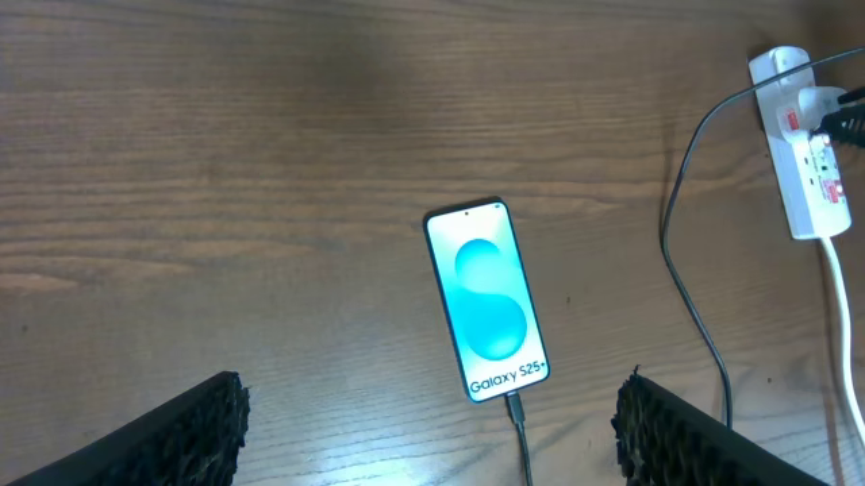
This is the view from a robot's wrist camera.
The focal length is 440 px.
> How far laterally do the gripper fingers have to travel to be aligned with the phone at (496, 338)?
Right by 5.1 centimetres.
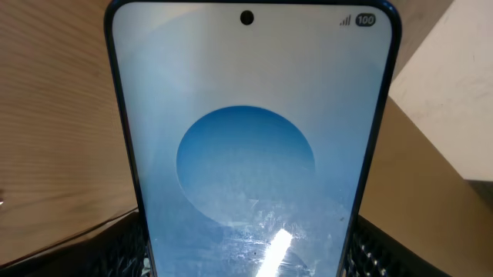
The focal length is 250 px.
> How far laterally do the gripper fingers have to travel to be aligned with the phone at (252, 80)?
Right by 0.2 centimetres.
